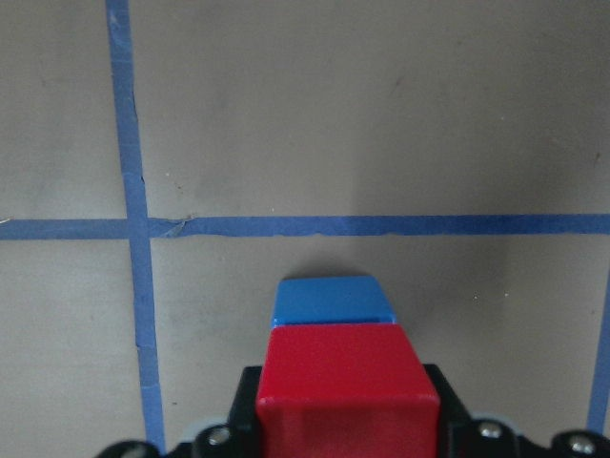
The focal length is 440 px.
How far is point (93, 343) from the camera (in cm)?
22.7
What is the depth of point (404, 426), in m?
0.12
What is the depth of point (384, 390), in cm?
12.2
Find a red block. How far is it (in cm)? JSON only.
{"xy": [346, 390], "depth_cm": 12.2}
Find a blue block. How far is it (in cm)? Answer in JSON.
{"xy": [331, 300], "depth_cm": 19.1}
